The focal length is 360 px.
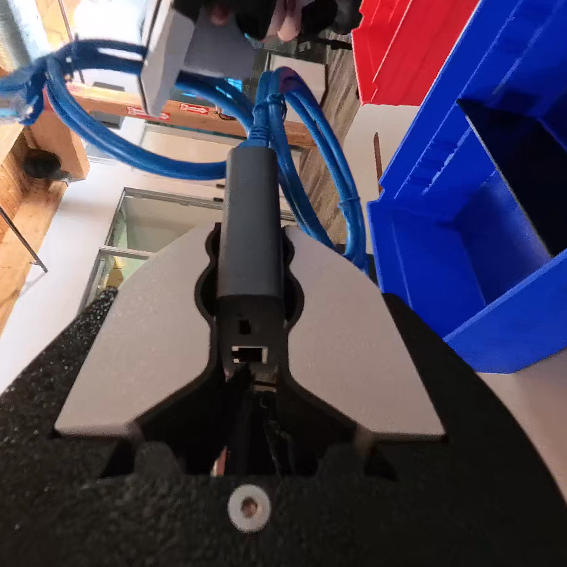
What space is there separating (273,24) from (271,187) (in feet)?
0.563

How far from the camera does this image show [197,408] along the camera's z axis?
0.071m

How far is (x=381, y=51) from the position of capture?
0.580 metres

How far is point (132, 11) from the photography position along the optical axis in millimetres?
4112

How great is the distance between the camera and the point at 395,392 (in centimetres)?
7.4

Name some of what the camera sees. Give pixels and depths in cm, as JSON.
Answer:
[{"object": "bin", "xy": [545, 177], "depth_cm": 27.9}, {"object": "adapter", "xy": [251, 257], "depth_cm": 9.4}]

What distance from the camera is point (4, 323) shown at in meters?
3.467

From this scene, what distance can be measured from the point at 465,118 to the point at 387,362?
347mm

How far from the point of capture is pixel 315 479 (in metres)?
0.056

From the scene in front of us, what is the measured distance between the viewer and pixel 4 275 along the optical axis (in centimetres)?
363.2

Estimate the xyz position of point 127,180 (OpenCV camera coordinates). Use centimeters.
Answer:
(-212.2, -138.7, 457.9)

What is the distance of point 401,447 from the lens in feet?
0.217

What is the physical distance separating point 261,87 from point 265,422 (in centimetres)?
22.8

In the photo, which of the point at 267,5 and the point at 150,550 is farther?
the point at 267,5

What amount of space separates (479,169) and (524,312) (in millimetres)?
209

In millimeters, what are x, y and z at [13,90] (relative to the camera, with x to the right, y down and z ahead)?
(-129, -91, 153)
